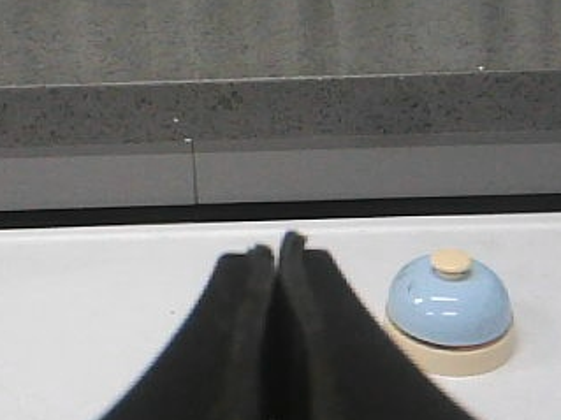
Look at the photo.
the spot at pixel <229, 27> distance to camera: 603 mm.
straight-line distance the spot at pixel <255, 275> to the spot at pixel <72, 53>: 477 mm.
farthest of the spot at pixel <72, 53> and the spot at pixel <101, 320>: The spot at pixel <72, 53>.
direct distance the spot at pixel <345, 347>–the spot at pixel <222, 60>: 460 mm.
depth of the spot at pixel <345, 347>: 93 mm.
